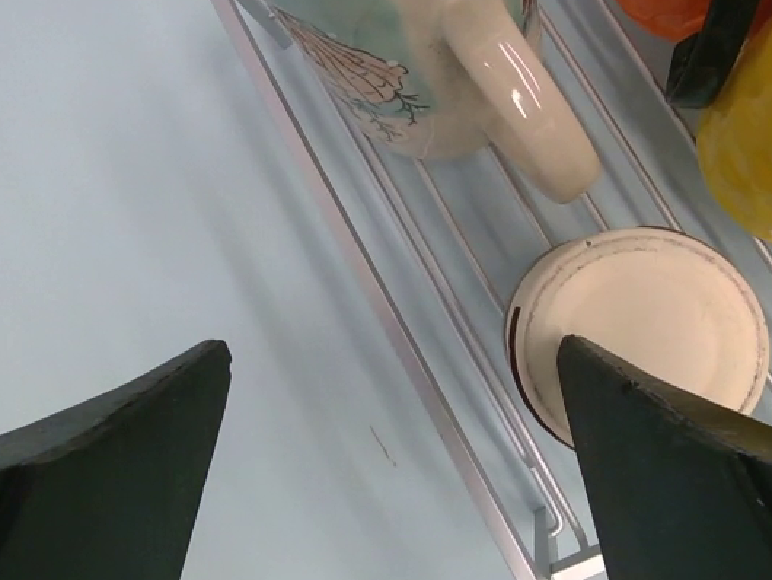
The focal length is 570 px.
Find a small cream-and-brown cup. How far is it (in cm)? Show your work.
Position in the image: (644, 318)
Edge pixels: (506, 355), (761, 307)
Apparent span = sqrt((761 - 506)^2 + (355 - 307)^2) = 259 px
Actual span ≈ 6.7 cm
Distance from the camera = focal length * actual span / apparent span = 570 * 6.7 / 259 = 14.7 cm
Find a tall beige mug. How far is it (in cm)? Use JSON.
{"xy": [396, 34], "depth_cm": 15.1}
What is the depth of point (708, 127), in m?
0.211
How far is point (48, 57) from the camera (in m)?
0.363
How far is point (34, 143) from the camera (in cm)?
36.3
